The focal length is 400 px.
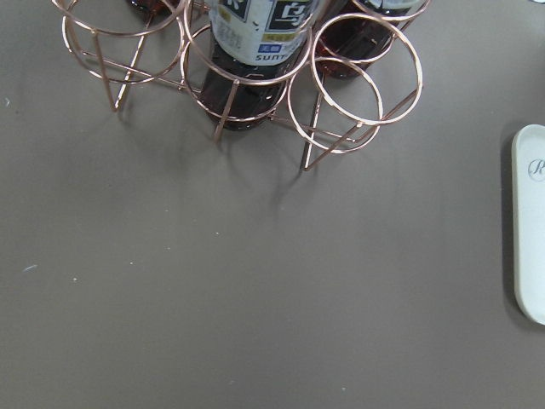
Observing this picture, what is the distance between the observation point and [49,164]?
0.321 meters

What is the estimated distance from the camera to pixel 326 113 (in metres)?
0.397

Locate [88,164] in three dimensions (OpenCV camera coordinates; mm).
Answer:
(-153, -36, 329)

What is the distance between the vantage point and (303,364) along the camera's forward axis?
344mm

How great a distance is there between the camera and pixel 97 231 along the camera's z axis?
0.321m

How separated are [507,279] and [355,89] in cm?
25.7

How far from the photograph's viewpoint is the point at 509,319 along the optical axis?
40.7cm

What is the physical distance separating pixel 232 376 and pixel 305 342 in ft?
0.223

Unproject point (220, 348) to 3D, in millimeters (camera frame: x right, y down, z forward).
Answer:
(-44, 117, 328)

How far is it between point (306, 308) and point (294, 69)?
8.02 inches

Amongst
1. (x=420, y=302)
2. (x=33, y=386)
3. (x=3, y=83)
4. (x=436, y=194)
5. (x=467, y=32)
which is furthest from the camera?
(x=467, y=32)

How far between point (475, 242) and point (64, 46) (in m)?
0.436

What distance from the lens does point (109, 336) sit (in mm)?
309

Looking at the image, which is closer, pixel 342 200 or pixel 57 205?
pixel 57 205

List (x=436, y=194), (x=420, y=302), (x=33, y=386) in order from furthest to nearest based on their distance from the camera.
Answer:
(x=436, y=194), (x=420, y=302), (x=33, y=386)

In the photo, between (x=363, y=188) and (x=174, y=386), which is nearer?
(x=174, y=386)

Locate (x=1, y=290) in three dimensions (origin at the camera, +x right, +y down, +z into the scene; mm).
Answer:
(-203, 63, 295)

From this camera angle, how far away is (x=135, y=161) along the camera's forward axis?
339mm

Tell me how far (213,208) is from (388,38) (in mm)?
219

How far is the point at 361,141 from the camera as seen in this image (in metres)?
0.400

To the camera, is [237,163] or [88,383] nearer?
[88,383]

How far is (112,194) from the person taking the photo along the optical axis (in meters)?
0.329

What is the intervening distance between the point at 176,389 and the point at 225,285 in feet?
0.293
